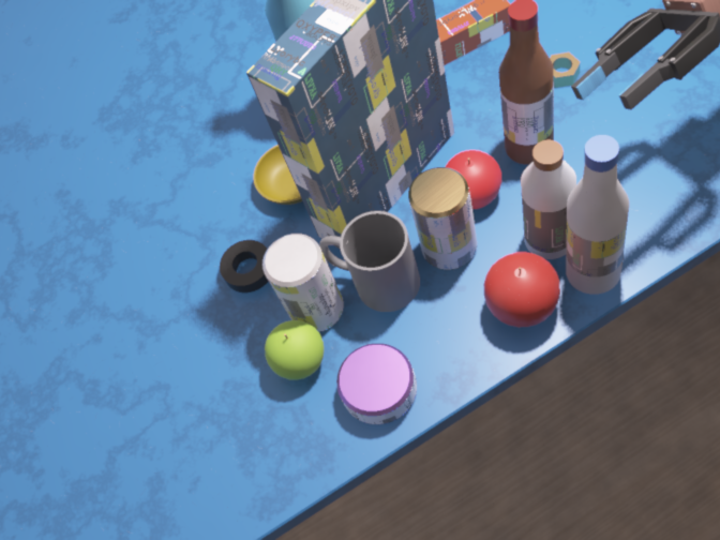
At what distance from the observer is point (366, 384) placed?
96.4cm

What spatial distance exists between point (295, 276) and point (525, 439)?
1.09 m

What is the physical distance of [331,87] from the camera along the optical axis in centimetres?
88.2

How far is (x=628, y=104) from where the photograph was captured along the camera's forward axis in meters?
0.86

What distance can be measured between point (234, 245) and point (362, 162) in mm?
212

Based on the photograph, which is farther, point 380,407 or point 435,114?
point 435,114

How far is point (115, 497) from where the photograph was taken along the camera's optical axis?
3.255ft

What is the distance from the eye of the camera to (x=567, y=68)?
116.4 cm

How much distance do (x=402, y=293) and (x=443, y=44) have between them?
365mm

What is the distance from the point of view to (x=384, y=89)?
0.96 meters

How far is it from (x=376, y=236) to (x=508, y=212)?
16.8cm

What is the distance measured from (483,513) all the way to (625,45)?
3.806 feet

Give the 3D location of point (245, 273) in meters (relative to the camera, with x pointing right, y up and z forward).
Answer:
(-0.139, -0.005, 1.082)

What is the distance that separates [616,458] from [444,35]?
104.0cm

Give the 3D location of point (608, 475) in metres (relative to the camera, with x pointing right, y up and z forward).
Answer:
(0.501, -0.415, 1.819)

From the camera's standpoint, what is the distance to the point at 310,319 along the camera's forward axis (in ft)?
3.32

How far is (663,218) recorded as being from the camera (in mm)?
1034

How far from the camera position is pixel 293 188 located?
1.15 m

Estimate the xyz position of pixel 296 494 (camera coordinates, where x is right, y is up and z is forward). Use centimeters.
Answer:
(-6.9, -24.1, 95.5)
